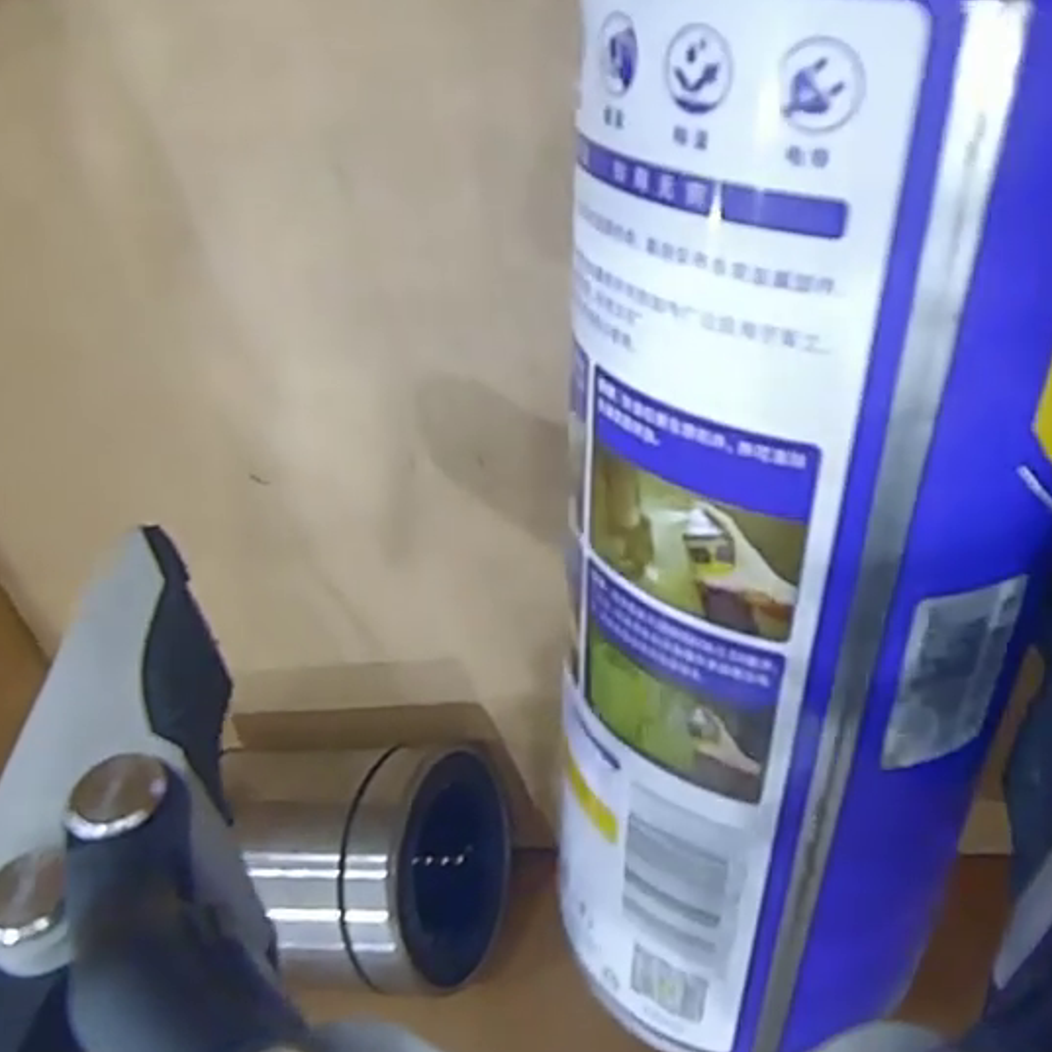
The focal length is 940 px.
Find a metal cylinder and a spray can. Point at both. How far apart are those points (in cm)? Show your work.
Metal cylinder: pixel (375, 859), depth ≈ 18.6 cm
Spray can: pixel (906, 32), depth ≈ 6.9 cm
Difference across the image ≈ 13.1 cm
Depth difference = 18.6 - 6.9 = 11.7 cm
Total distance = sqrt(difference across the image^2 + depth difference^2) = sqrt(13.1^2 + 11.7^2) = 17.6 cm
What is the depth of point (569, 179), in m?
0.148
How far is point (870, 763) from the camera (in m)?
0.110
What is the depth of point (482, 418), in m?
0.174
